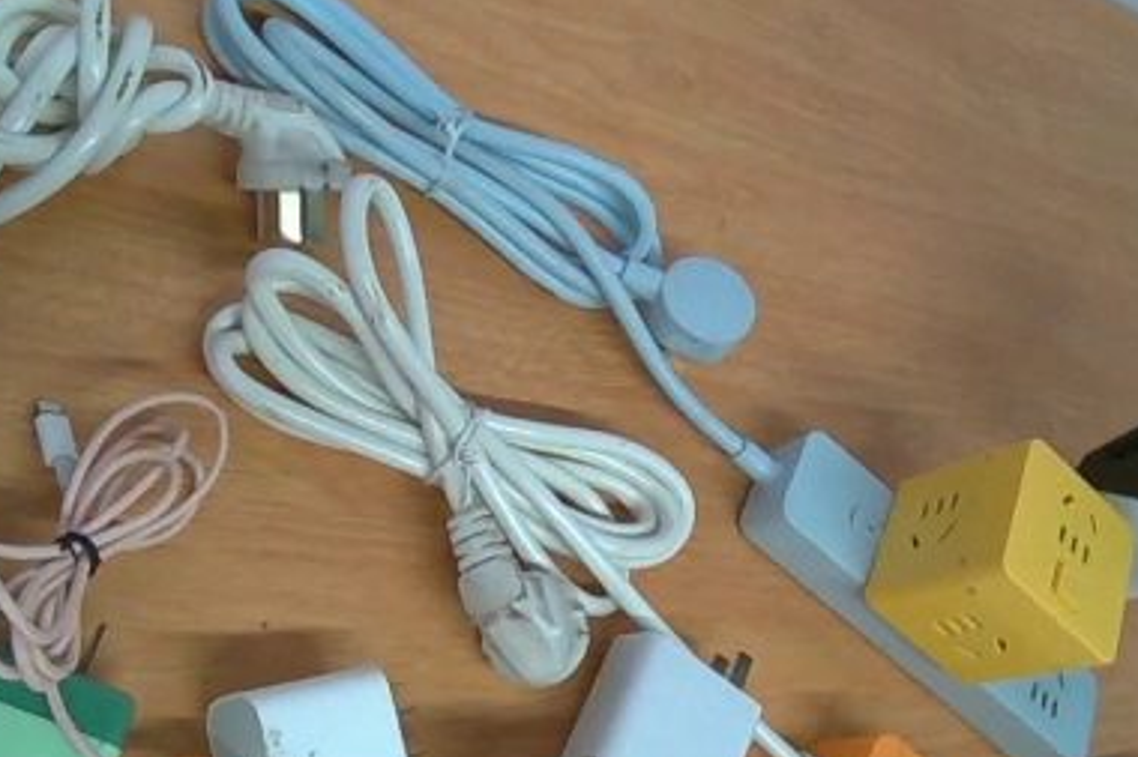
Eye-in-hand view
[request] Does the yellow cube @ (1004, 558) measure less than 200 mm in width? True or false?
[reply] true
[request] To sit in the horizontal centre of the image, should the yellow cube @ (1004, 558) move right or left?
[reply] left
